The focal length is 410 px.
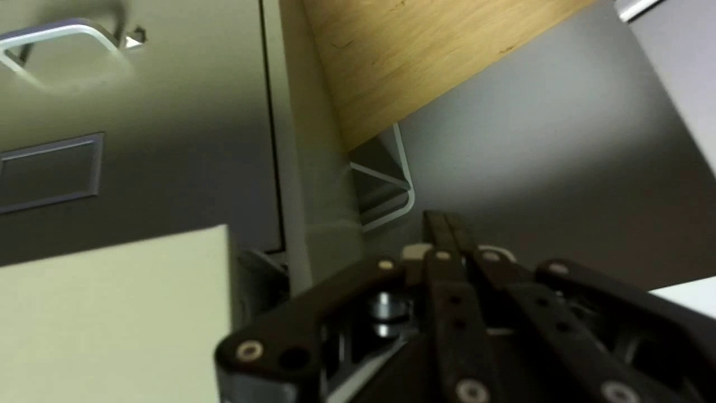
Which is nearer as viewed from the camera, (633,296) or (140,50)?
(633,296)

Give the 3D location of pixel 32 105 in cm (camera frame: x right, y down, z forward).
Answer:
(-28.3, -8.3, 35.3)

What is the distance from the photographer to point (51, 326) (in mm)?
181

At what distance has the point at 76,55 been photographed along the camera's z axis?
366 millimetres

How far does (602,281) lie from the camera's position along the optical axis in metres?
0.115

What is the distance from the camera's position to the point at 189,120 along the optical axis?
32.4cm

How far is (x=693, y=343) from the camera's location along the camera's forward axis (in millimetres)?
92

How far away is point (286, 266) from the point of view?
0.267 metres

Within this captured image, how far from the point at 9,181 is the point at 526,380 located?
40.2 cm

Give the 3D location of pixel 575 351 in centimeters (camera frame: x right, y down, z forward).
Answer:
(4.1, 2.9, 7.9)

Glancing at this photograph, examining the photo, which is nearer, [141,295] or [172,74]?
[141,295]

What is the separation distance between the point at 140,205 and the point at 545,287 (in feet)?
0.947

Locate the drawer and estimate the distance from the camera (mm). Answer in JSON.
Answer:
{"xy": [149, 179], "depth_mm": 309}

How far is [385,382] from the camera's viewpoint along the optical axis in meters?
0.081

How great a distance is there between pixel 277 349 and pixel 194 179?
0.807 ft

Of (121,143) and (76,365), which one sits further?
(121,143)

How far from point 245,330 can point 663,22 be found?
296 mm

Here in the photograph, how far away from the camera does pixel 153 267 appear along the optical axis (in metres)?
0.183
